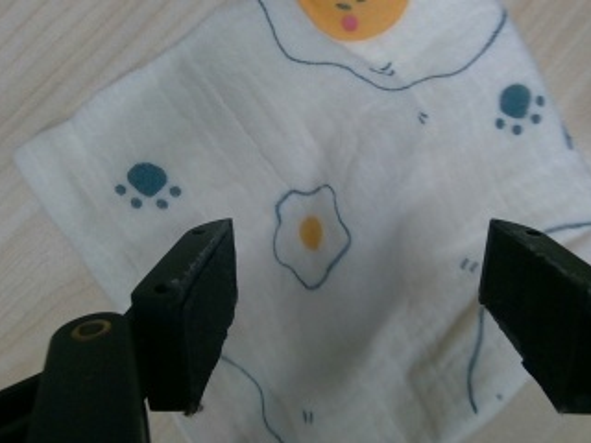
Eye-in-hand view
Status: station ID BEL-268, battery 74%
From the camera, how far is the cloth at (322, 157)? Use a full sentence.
The cloth at (322, 157) sits 13.5 cm from the camera.

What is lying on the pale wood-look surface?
A white printed cloth is lying on the pale wood-look surface.

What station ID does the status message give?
BEL-268

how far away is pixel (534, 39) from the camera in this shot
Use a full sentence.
The camera is separated from pixel (534, 39) by 13.1 cm.

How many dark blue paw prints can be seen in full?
Two paw prints

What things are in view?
A white cloth with egg and paw print drawings, a pale wood-look surface and the black gripper fingers are in view.

